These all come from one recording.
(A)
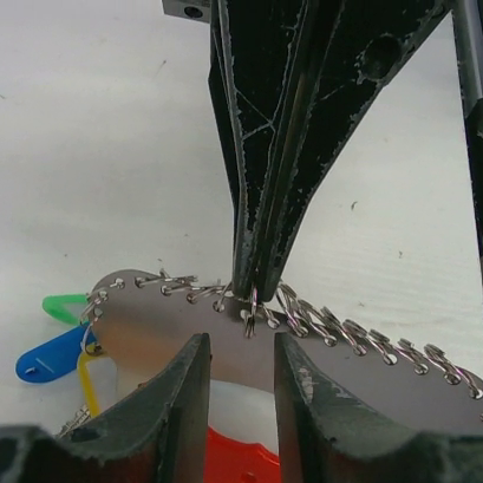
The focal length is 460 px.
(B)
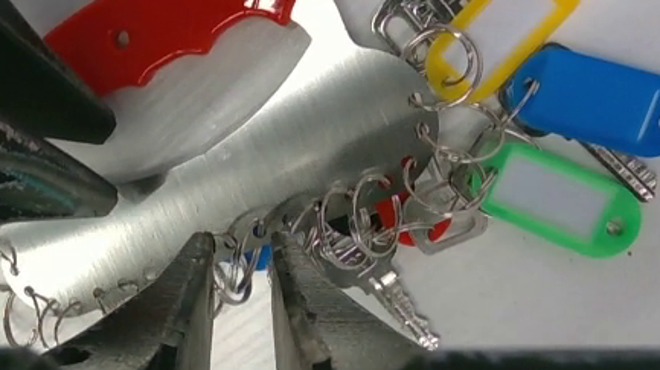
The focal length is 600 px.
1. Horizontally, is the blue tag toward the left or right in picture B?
right
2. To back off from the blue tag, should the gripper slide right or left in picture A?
right
